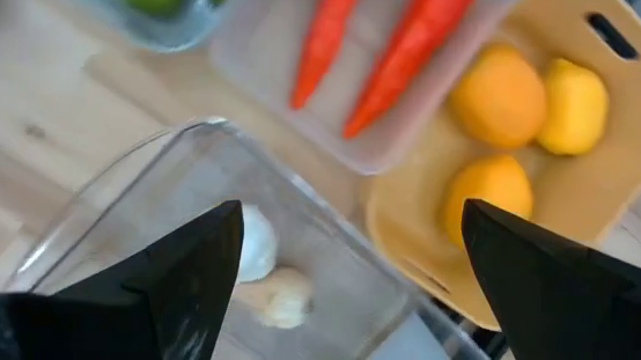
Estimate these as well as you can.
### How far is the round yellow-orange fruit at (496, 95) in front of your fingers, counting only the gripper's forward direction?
Around 14.9 centimeters to go.

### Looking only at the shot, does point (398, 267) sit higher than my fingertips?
No.

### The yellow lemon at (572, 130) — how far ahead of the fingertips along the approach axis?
15.7 centimeters or so.

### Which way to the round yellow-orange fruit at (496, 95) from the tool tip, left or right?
It's right for the round yellow-orange fruit at (496, 95).

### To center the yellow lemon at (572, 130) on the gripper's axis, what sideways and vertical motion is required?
It's 16.7 centimeters right and 2.1 centimeters down.

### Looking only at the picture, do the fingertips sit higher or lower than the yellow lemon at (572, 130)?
In the picture, the fingertips appear lower than the yellow lemon at (572, 130).

